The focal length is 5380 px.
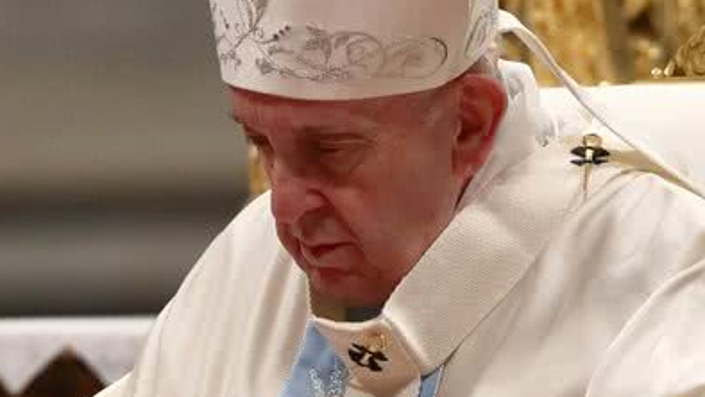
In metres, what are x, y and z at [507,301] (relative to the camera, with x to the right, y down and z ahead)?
(0.16, 0.10, 5.39)

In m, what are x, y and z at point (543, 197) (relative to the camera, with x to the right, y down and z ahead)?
(0.19, 0.00, 5.43)

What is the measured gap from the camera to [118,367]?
1027 cm

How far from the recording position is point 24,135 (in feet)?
60.5

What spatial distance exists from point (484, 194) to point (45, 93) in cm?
1311

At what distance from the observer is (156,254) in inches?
719

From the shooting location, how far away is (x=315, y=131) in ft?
16.9

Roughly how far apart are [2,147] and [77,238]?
0.45 metres

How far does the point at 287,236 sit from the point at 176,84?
1327cm

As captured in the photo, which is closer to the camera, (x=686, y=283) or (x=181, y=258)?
(x=686, y=283)

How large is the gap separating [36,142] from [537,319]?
13.1 metres

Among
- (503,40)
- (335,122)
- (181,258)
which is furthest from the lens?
(181,258)

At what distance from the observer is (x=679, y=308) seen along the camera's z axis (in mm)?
5167

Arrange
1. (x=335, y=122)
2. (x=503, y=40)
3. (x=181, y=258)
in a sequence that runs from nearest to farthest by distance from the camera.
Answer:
(x=335, y=122) → (x=503, y=40) → (x=181, y=258)

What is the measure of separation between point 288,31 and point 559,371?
0.43m

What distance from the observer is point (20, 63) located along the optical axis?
18.6 m

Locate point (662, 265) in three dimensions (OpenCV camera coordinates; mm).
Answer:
(305, 66, 5284)

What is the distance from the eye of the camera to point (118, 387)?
606 cm

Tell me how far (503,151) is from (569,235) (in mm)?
112

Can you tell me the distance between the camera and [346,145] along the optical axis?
5.13m

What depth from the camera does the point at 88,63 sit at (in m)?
18.6

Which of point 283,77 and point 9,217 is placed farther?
point 9,217

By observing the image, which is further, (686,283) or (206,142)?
(206,142)
